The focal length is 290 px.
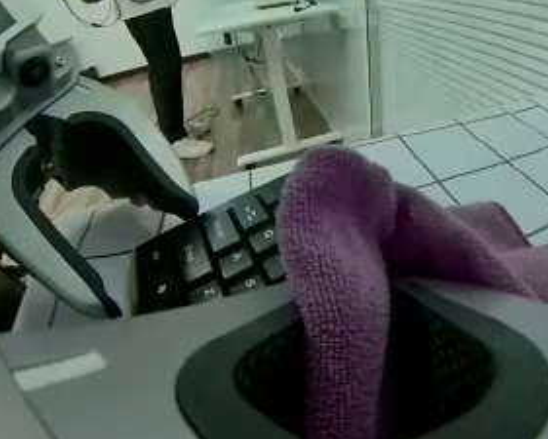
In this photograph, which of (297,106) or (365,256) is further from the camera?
(297,106)

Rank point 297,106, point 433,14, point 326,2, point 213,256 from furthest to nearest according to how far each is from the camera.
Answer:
1. point 297,106
2. point 326,2
3. point 433,14
4. point 213,256

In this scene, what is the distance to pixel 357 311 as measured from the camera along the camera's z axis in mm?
74

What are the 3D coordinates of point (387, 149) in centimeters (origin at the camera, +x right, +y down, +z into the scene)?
(9.2, -5.6, 22.7)

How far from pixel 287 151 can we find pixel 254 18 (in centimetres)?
80.5

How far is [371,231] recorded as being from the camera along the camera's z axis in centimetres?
8.3

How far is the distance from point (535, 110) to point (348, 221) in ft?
1.024

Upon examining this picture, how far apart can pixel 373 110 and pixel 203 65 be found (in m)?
3.190

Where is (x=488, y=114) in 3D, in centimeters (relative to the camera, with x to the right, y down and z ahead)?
(21.7, -9.9, 23.4)

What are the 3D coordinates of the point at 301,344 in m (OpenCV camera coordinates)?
(0.006, 0.034, 0.083)

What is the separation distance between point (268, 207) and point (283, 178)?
0.027 metres

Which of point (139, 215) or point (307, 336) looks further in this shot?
point (139, 215)

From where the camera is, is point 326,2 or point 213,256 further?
point 326,2

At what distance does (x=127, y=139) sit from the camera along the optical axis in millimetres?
175

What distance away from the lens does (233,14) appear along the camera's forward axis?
1.342 m

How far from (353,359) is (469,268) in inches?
1.74

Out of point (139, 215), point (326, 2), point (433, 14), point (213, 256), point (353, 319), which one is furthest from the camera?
point (326, 2)

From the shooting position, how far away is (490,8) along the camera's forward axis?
341 mm

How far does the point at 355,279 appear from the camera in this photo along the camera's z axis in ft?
0.247

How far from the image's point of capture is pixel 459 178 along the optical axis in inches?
7.29

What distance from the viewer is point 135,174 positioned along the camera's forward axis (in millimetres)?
192

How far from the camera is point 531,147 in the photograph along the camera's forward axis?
18.5 centimetres
